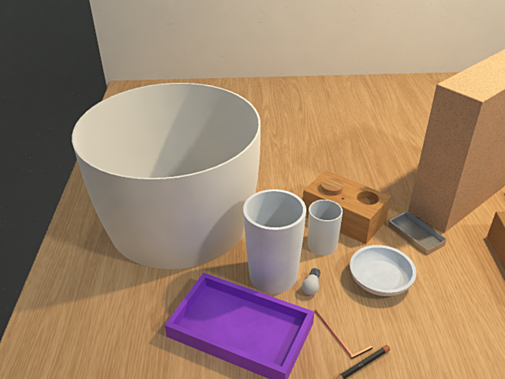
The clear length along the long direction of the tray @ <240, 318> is 14 centimetres.
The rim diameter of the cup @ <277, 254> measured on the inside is 7 centimetres.
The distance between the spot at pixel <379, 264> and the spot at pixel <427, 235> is 10 centimetres.
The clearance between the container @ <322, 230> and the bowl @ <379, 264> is 3 centimetres.
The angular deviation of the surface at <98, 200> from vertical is 5 deg.
